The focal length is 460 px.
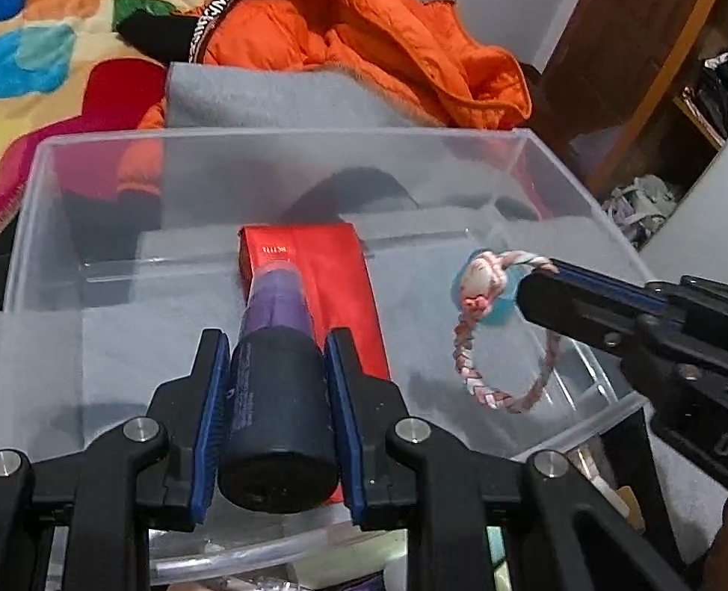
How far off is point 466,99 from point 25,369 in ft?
1.332

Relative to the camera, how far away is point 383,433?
0.085m

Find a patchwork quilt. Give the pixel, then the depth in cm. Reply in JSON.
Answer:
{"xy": [33, 44], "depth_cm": 37.1}

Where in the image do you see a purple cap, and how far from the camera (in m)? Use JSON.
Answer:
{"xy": [276, 395], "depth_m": 0.096}

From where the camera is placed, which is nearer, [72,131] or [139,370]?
[139,370]

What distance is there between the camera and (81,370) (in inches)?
6.51

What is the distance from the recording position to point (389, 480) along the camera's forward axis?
0.076 metres

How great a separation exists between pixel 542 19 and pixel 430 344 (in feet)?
7.974

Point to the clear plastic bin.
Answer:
(40, 208)

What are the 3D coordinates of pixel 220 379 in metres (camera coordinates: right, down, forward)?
(-0.032, 0.020, 0.100)

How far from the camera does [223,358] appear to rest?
107 millimetres

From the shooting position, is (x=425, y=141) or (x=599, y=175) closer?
(x=425, y=141)

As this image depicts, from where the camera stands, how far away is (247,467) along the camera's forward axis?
0.083m

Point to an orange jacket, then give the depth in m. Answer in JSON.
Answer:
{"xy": [377, 36], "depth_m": 0.389}

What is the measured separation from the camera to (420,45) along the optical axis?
38.8 centimetres

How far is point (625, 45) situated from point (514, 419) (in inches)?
85.31

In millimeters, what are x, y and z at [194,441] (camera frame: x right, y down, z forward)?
(-30, 28, 78)

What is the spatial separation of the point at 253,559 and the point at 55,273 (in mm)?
125

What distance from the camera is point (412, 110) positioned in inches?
15.97

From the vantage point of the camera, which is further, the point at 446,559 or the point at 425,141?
the point at 425,141

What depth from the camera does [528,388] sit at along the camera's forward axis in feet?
0.772
